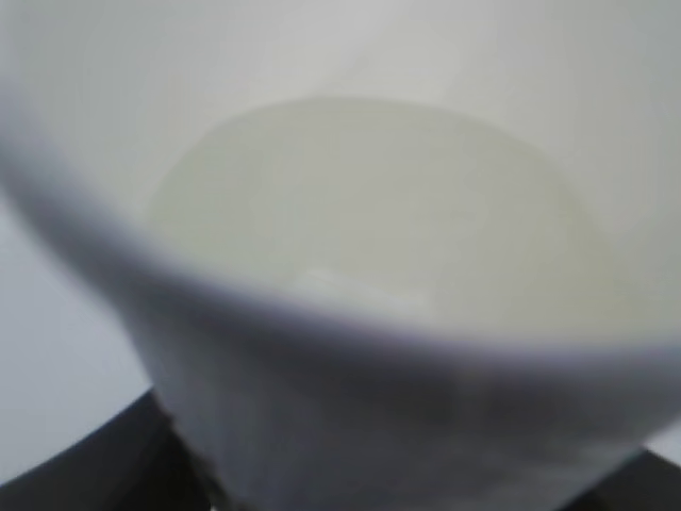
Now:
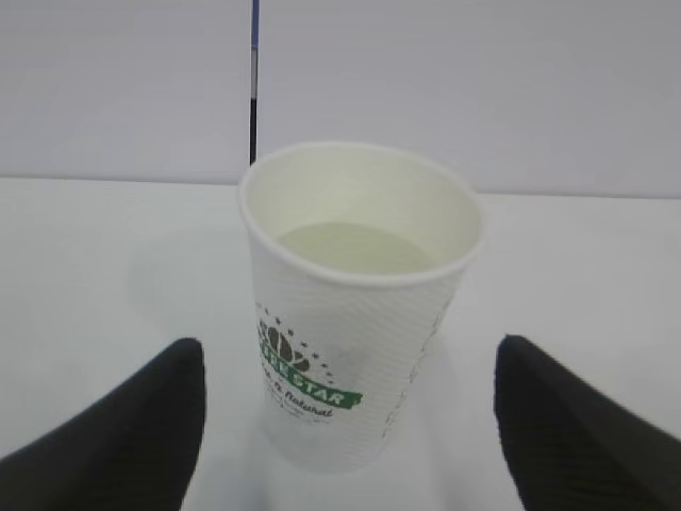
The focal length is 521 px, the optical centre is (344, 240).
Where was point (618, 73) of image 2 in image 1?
out of view
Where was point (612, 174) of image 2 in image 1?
out of view
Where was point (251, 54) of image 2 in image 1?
out of view
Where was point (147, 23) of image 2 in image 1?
out of view
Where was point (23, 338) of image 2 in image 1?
out of view
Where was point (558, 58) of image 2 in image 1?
out of view
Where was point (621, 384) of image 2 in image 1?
out of view
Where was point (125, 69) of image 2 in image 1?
out of view
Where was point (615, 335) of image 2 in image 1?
out of view
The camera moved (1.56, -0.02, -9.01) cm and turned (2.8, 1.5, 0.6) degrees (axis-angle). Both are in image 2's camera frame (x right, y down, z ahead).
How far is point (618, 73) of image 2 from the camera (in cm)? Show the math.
Same point in image 1: out of view, so can't triangulate
Estimated depth ~ 47.0 cm
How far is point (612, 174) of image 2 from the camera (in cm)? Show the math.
Same point in image 1: out of view, so can't triangulate
Estimated depth ~ 53.2 cm
